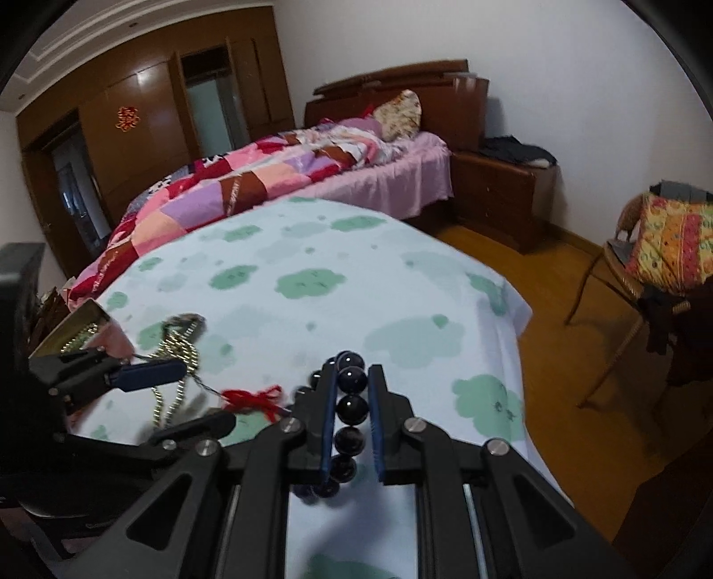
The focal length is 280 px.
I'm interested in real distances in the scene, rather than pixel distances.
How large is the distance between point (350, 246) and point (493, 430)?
0.755 ft

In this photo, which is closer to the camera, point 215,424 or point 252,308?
point 215,424

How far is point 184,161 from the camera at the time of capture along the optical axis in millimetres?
2487

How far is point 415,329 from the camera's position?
18.7 cm

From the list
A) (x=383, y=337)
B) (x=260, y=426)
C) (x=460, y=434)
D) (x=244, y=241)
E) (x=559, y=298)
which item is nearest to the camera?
(x=460, y=434)

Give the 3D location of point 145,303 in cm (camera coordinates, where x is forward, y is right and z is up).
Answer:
(30.5, -28.3, 0.2)

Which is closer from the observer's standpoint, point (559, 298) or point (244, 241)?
point (244, 241)

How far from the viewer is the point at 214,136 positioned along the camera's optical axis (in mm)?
3067

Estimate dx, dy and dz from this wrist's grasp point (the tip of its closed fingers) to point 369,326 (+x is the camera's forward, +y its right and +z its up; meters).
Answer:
(0.072, 0.015, 0.020)

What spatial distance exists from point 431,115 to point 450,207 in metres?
0.62

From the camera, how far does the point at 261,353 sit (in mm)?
205

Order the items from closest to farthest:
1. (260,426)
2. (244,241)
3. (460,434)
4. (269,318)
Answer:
1. (460,434)
2. (260,426)
3. (269,318)
4. (244,241)

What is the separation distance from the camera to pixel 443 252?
0.26m

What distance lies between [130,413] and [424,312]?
0.26 metres

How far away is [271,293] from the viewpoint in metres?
0.26

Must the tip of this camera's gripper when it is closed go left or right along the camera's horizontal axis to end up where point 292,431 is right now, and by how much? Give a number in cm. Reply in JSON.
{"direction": "left", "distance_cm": 1.8}

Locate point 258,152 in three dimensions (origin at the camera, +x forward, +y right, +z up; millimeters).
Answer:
(1201, -461, 786)

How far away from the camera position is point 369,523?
0.317 feet

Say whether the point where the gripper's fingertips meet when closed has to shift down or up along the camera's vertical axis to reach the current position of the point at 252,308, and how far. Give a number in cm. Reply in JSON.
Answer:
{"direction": "up", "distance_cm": 3.2}

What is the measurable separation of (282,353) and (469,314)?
0.14m

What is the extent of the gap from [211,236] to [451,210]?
1453 millimetres

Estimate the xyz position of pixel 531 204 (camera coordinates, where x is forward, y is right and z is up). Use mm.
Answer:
(1041, 891, 483)

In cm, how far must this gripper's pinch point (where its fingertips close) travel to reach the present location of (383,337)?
6.6

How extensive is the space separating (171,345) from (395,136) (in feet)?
5.29

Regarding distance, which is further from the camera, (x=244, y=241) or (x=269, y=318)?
(x=244, y=241)

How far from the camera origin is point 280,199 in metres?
1.01

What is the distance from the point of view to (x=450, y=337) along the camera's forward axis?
0.569 ft
